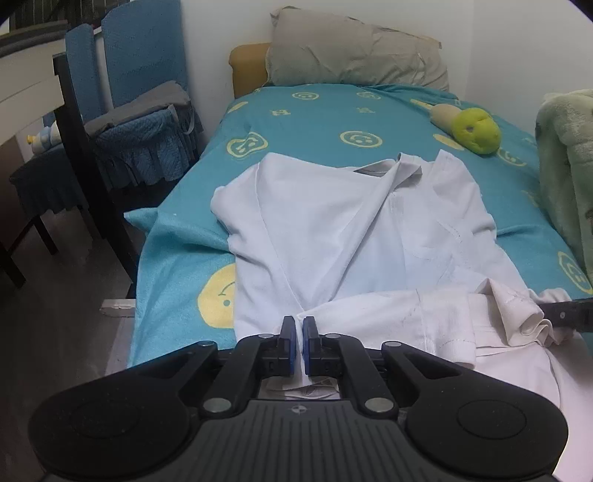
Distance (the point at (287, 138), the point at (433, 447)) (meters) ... 0.483
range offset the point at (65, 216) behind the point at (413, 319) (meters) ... 0.894
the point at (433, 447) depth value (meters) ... 0.042
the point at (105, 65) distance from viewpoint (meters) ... 0.732
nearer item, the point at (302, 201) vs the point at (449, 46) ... point at (302, 201)
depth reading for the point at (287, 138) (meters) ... 0.452
